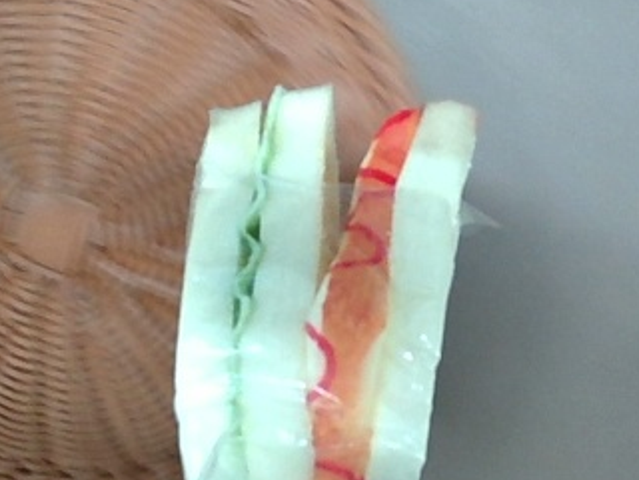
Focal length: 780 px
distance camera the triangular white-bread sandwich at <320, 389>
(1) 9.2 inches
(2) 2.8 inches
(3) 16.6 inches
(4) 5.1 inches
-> 4
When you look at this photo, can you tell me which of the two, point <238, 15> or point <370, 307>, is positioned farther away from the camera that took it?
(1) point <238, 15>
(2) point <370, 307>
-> 1
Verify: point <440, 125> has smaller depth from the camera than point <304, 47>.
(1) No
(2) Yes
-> 2
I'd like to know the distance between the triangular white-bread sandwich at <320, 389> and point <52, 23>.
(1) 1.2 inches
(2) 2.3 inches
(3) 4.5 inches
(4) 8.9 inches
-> 4
